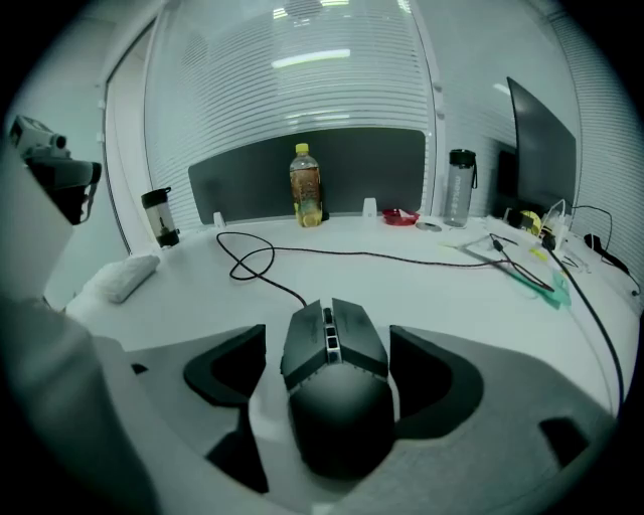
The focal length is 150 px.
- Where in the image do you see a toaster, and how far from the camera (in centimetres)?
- Not in the image
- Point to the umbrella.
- Not in view
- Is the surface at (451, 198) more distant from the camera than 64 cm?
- Nope
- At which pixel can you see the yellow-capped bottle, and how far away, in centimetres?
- (305, 186), 35 cm
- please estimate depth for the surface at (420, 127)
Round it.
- ~33 cm
